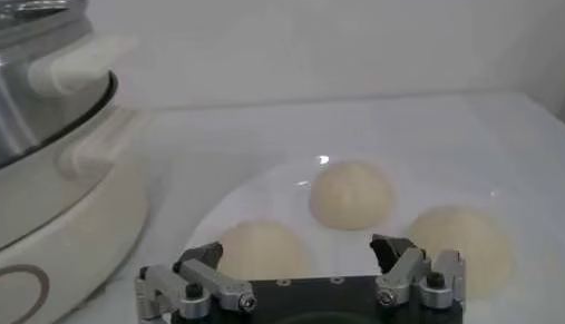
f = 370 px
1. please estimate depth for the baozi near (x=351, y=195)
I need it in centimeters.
38.3 cm
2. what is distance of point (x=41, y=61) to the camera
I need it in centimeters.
23.2 cm
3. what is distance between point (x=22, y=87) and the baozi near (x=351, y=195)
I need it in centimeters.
29.4 cm
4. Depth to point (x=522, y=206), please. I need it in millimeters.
367 mm
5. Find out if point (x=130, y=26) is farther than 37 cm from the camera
Yes
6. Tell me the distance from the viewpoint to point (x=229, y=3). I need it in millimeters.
553 mm
